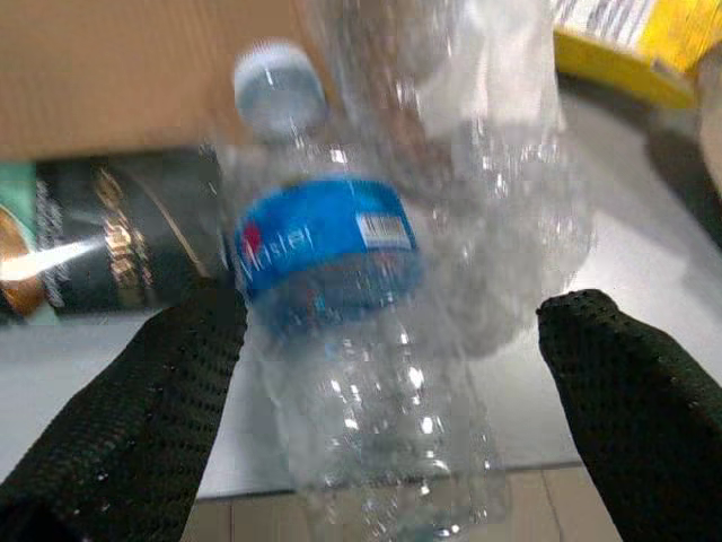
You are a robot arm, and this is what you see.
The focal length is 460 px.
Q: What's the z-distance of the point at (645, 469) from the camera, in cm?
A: Around 6.6cm
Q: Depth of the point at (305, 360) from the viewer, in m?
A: Around 0.114m
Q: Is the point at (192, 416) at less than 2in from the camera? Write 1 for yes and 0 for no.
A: 0
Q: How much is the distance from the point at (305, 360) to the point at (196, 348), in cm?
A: Around 4.5cm
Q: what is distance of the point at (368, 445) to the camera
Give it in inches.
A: Around 4.3in
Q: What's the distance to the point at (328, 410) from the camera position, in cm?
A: Around 11.2cm
